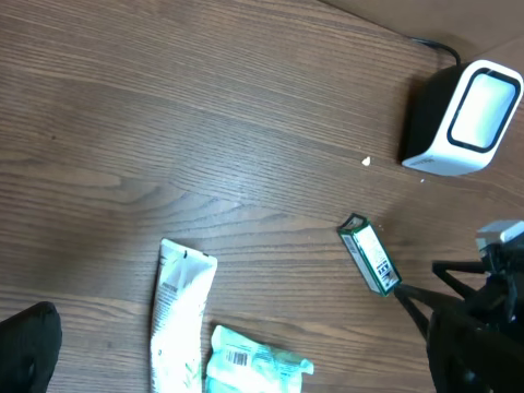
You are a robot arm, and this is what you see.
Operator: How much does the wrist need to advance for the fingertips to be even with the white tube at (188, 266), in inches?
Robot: 8.0 inches
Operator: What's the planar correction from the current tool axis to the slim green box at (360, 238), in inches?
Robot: 5.5 inches right and 5.9 inches down
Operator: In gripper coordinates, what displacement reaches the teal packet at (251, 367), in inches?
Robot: 0.5 inches right, 9.4 inches down and 6.9 inches forward
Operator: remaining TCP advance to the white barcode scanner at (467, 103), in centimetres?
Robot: 31.9 centimetres
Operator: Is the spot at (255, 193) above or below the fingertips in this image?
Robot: Above
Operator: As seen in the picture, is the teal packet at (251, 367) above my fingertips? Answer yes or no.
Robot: No
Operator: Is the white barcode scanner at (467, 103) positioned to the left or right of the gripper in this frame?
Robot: Right
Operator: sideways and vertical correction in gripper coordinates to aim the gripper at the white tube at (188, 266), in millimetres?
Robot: 49 millimetres left and 134 millimetres down
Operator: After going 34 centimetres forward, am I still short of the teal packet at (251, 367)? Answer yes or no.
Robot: No
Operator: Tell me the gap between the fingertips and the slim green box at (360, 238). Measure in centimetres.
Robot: 34.3 centimetres
